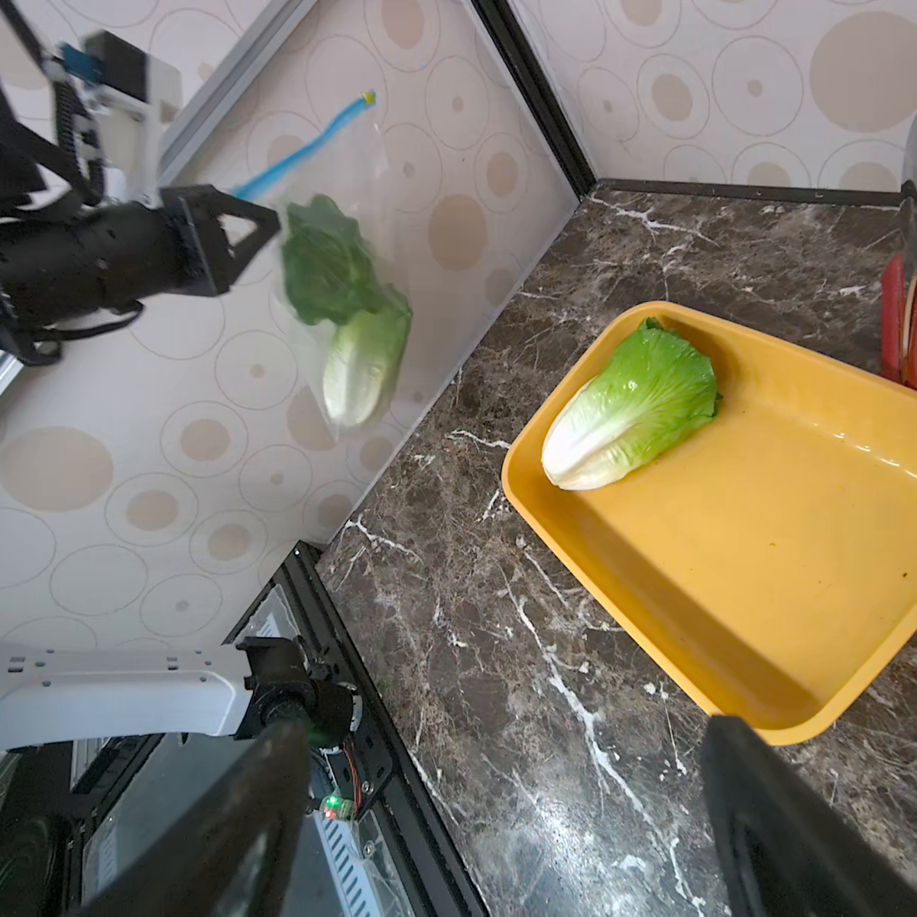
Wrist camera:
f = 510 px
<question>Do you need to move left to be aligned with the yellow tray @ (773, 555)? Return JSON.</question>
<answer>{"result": false}</answer>
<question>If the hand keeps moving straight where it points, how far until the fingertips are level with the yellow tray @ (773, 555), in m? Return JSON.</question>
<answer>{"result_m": 0.280}</answer>
